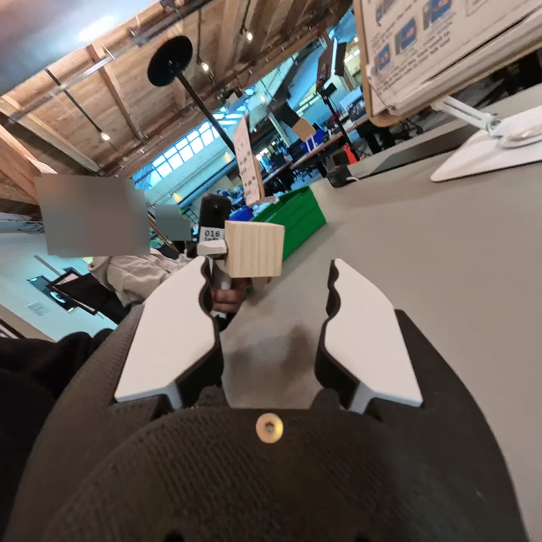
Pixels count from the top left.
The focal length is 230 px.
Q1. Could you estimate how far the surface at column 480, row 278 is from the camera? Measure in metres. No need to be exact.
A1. 0.20 metres

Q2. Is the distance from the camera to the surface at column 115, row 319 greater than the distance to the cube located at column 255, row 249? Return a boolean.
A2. true

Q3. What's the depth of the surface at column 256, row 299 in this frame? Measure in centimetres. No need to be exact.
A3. 48 centimetres

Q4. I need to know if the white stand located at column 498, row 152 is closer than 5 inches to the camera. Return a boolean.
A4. false

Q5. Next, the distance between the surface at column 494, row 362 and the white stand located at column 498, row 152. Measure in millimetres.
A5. 340 millimetres

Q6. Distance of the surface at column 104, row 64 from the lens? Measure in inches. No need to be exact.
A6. 108 inches

